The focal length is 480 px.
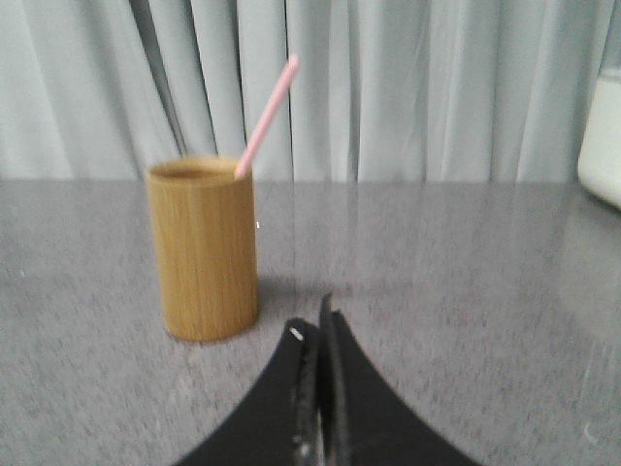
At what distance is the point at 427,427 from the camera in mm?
70

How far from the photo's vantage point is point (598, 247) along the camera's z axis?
544 millimetres

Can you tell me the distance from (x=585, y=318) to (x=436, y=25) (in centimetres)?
47.6

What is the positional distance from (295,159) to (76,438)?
56.4 cm

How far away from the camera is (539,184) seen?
76.9cm

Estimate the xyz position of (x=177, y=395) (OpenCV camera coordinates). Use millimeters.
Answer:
(-89, 119, 328)

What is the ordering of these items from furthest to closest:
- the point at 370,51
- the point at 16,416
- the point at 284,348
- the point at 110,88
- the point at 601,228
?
1. the point at 110,88
2. the point at 370,51
3. the point at 601,228
4. the point at 16,416
5. the point at 284,348

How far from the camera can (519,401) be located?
0.317 m

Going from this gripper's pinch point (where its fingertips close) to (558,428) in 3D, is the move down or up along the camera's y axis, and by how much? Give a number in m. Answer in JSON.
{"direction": "down", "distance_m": 0.095}

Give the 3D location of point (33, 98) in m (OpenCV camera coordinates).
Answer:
(-0.444, -0.199, 0.781)

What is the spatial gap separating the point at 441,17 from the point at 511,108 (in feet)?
0.572

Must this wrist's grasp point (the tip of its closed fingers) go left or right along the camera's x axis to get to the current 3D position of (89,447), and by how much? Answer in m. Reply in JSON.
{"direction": "left", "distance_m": 0.133}

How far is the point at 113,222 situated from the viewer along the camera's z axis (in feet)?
2.112

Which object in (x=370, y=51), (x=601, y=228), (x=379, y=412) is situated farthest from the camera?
(x=370, y=51)

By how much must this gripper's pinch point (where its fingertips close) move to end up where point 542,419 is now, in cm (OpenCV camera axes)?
(14.4, 9.2, 18.5)

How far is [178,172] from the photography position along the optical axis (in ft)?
1.314

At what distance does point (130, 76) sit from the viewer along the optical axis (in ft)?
2.461

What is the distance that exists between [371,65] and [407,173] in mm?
183

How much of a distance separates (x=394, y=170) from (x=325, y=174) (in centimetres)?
11.5

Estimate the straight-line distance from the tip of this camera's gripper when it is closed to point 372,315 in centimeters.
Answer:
30.9

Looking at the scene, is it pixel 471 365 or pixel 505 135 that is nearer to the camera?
pixel 471 365

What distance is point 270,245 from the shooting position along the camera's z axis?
0.563m

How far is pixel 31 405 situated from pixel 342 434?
329 mm

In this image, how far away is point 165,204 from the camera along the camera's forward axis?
1.134 ft

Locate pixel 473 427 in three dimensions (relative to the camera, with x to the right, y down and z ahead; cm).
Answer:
(10.2, 12.7, 29.6)

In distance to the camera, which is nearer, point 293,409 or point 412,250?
point 293,409

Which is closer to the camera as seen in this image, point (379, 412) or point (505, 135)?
point (379, 412)
